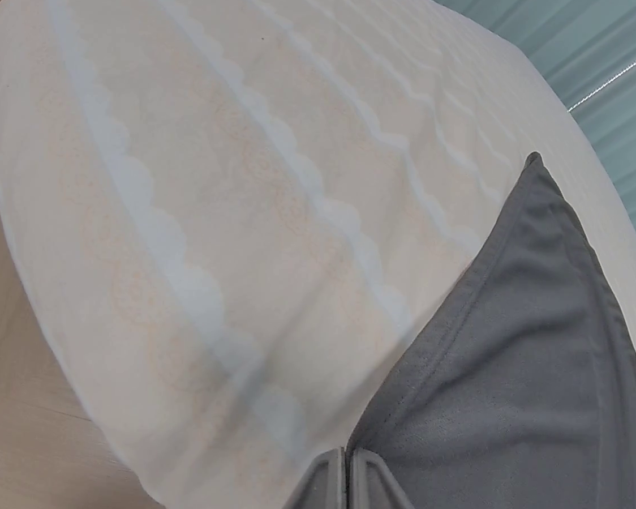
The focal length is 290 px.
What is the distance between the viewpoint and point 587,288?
240 millimetres

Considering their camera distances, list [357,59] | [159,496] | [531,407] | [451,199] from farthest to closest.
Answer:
[357,59] → [451,199] → [531,407] → [159,496]

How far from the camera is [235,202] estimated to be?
0.129 m

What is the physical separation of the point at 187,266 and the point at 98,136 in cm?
7.7

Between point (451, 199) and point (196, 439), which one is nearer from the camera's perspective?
point (196, 439)

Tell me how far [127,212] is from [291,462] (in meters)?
0.117

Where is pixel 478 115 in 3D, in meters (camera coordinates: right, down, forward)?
(0.175, -0.163, 0.294)

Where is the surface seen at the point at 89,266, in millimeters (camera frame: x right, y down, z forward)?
(-88, 1, 98)

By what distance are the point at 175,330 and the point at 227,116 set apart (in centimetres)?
10.9

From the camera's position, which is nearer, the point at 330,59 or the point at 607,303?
the point at 330,59

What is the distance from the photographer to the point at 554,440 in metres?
0.139

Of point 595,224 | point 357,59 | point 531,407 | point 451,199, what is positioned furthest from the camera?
point 595,224

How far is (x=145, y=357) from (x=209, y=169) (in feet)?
0.275

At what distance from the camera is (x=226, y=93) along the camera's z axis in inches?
6.08

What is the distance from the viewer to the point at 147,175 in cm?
11.8

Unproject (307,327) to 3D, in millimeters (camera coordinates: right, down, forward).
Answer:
(-5, 30, 118)

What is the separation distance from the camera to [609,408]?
0.586 ft

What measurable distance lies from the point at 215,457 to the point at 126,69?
7.61 inches

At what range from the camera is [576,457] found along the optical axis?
0.465ft

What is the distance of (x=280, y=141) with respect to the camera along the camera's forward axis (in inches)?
6.07

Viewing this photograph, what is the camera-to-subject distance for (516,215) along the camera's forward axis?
0.223 metres

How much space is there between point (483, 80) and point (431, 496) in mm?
512

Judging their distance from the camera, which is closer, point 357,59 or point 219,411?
point 219,411
